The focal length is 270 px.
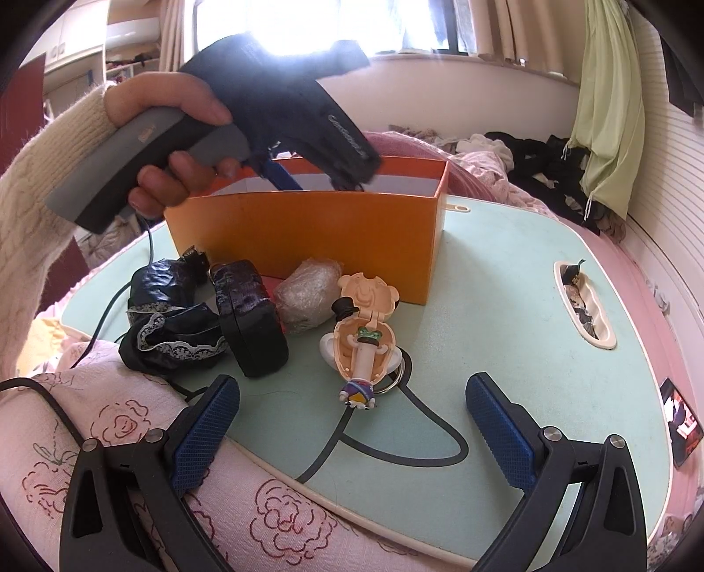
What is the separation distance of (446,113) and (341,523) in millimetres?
1477

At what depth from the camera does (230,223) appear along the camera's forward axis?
6.64 inches

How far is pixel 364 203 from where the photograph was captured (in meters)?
0.13

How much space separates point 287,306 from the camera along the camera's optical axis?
13.8cm

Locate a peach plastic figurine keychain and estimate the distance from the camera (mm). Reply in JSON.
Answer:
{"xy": [364, 343], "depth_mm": 113}

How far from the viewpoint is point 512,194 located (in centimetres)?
69.6

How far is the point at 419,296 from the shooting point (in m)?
0.16

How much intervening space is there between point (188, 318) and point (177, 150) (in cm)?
8.9

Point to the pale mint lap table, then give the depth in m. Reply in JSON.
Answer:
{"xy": [505, 281], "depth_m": 0.179}

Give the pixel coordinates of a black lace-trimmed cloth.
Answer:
(172,325)

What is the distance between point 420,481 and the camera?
0.09m

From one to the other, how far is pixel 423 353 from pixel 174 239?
23.2 cm

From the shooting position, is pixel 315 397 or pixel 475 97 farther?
pixel 475 97

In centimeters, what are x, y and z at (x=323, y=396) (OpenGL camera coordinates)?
(-1.3, -4.5, -12.1)

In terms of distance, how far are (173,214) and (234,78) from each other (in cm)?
14.5

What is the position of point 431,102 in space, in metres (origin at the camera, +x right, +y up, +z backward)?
(0.396, 0.978, -1.049)

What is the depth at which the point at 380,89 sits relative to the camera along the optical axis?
1.10 metres

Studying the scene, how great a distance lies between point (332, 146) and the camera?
136 mm

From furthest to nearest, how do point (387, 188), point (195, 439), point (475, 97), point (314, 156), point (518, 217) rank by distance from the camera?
point (475, 97) > point (518, 217) > point (387, 188) > point (314, 156) > point (195, 439)

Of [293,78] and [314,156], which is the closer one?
[293,78]
